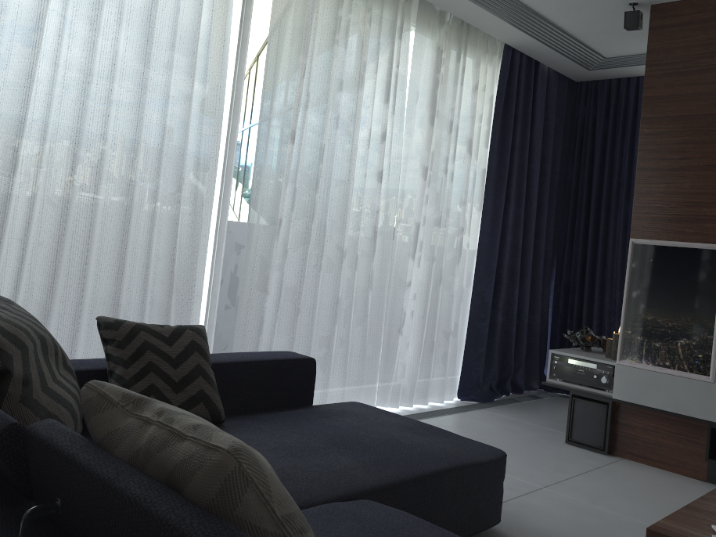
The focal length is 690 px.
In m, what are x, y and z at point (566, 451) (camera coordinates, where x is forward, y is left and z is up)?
(3.89, -1.15, -1.00)

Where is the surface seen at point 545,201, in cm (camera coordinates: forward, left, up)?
(544, -148, 53)

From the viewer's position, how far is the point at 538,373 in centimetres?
557

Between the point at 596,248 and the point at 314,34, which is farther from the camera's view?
the point at 596,248

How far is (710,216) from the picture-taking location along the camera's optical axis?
142 inches

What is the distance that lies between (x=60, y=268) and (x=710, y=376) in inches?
123

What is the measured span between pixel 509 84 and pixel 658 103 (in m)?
1.38

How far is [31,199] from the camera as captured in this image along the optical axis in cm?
270

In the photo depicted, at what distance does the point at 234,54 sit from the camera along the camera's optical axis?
3.43 m

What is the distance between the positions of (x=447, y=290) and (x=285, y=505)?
3.72 metres

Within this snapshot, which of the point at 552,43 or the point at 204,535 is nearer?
the point at 204,535

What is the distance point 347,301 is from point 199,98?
4.74ft

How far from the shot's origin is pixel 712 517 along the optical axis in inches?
79.3

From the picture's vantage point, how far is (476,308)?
4.94 m

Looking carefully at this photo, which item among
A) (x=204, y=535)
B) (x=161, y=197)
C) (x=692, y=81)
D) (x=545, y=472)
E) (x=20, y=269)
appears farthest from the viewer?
(x=692, y=81)

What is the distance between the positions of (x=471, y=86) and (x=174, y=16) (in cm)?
226

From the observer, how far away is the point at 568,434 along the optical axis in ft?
13.3

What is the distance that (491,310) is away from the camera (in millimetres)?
5139

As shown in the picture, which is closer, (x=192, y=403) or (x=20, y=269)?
(x=192, y=403)

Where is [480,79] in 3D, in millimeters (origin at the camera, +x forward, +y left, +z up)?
(4760, -863, 1326)

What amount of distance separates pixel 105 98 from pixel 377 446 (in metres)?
1.80

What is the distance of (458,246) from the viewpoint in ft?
15.4

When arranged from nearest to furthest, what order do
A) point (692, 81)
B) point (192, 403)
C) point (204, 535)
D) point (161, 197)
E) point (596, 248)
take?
point (204, 535) → point (192, 403) → point (161, 197) → point (692, 81) → point (596, 248)
